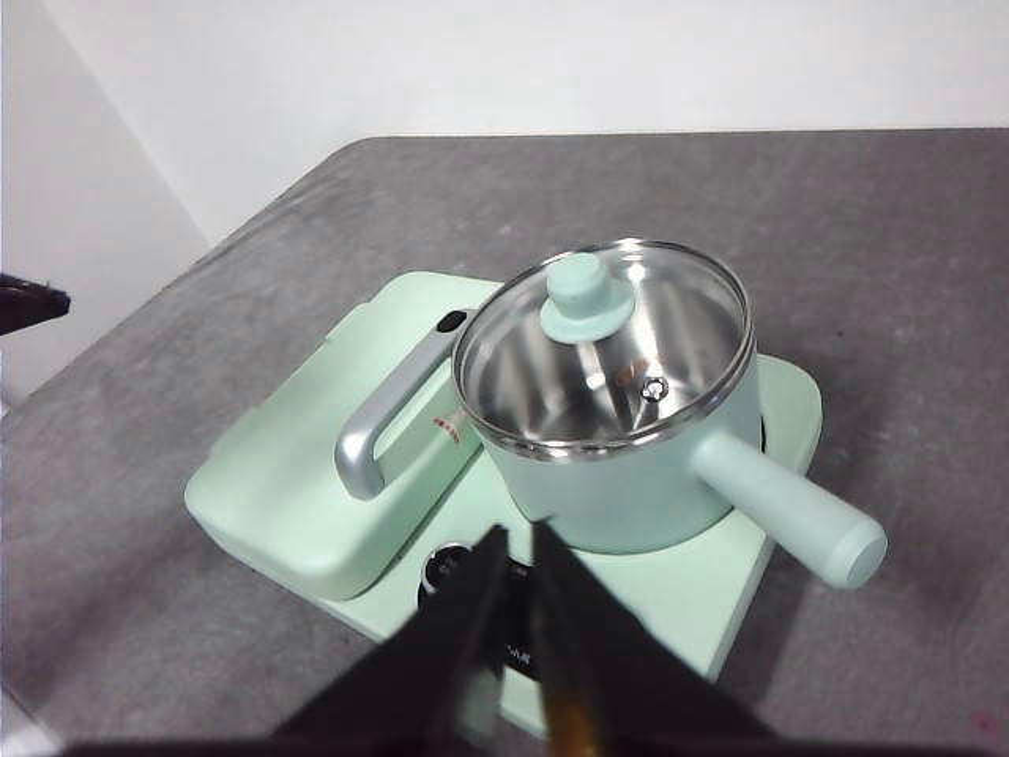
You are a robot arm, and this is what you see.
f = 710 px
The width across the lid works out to 98mm.
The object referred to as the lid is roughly 150mm long.
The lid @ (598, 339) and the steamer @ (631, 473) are 70mm apart.
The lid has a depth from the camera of 353mm.
